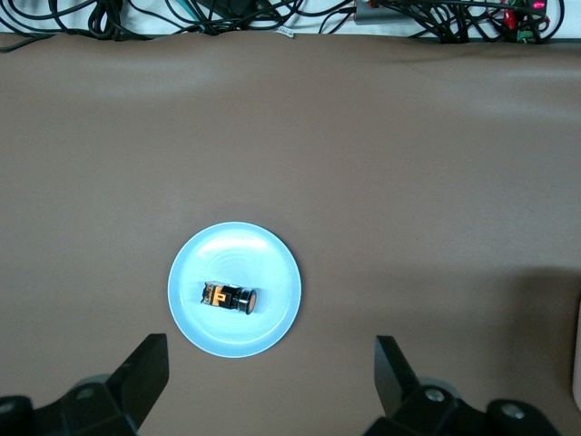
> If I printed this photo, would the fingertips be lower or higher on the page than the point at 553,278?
Lower.
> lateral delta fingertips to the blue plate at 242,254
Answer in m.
0.062 metres to the left.
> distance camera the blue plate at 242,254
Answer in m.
0.501 metres.
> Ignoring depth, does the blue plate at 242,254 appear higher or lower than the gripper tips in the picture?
Higher.
